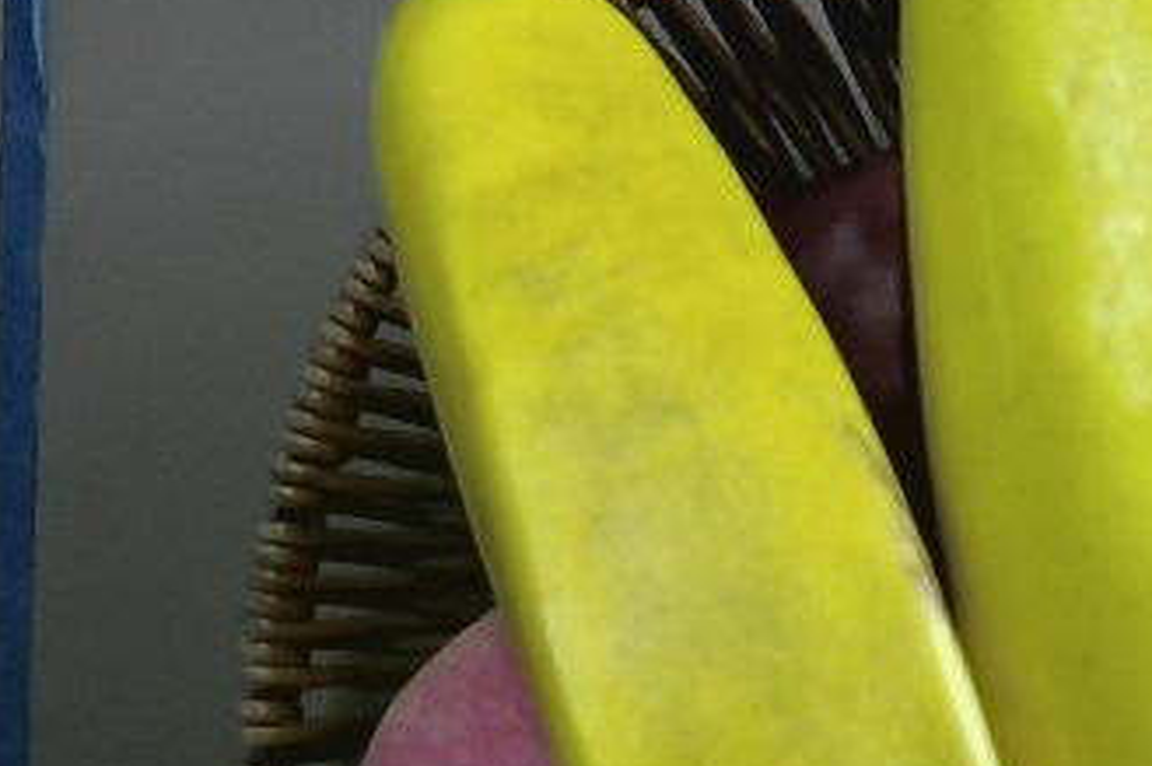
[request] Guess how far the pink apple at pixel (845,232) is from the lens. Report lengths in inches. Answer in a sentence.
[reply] The range from the camera to the pink apple at pixel (845,232) is 7.7 inches.
